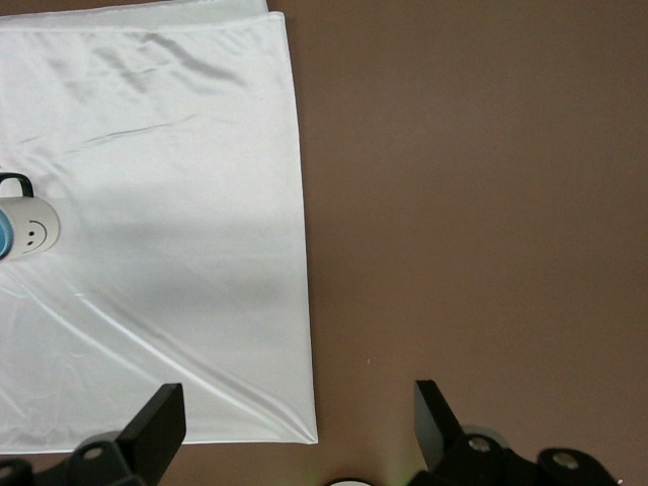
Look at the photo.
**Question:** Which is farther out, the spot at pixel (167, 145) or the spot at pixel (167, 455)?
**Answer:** The spot at pixel (167, 145)

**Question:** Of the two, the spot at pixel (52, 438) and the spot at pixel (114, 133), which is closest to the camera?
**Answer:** The spot at pixel (114, 133)

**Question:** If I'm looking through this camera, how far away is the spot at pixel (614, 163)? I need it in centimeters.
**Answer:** 56.8 centimetres

